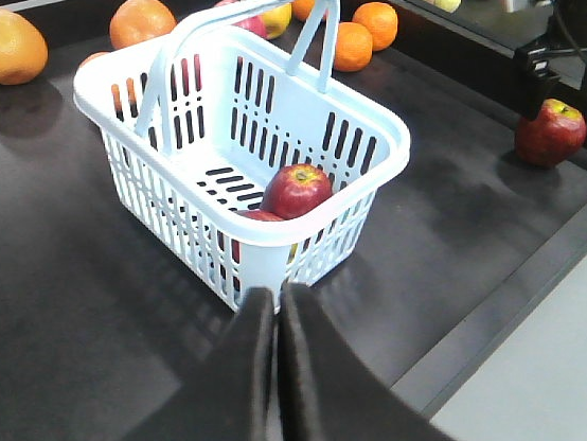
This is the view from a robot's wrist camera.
### From the camera's point of view, which is nearer: point [217, 302] or point [190, 126]?
point [217, 302]

### how far point [292, 175] from point [569, 260]
Answer in m.
0.255

### Next, the distance between point [217, 302] and point [528, 190]. Answer in m.
0.398

### 0.3 m — is point [528, 190] closer than that to the camera? Yes or no?
No

### Which is farther away in this picture, point [376, 221] or point [569, 260]?
point [376, 221]

### Straight-line distance, point [238, 168] to point [190, 126] (m)?
0.080

### Find the depth of point [292, 175]. Answer in m.
0.490

